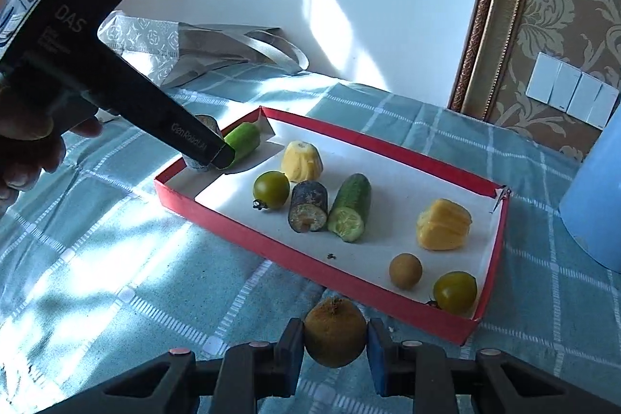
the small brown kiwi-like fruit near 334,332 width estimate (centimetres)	2.6
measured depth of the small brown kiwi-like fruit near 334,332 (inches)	5.1
